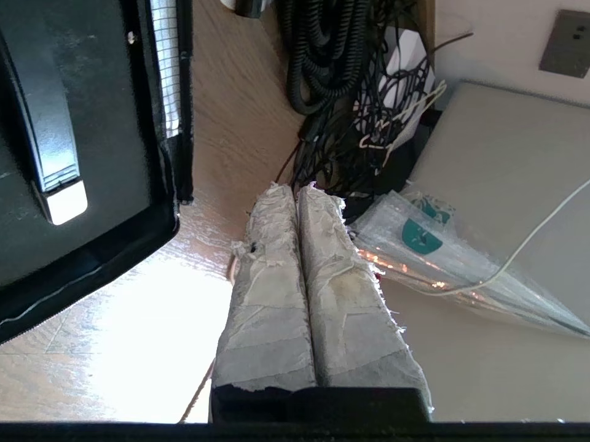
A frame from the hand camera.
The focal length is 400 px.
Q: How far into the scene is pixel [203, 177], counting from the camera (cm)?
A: around 58.2 centimeters
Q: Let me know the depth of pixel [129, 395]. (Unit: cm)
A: around 66.1 centimeters
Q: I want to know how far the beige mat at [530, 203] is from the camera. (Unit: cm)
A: around 92.3 centimeters
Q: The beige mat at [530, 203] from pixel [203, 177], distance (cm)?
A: around 73.8 centimeters
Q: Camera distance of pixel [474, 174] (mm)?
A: around 980 millimeters
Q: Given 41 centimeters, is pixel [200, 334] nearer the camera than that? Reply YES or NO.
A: NO
